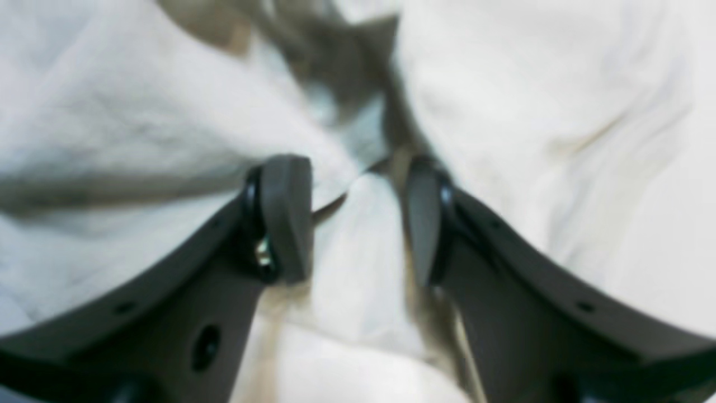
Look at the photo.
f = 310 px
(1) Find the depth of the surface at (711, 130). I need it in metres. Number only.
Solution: 0.180
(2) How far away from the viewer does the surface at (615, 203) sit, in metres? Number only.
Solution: 0.174
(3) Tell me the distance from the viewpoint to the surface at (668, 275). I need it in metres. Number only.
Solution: 0.182
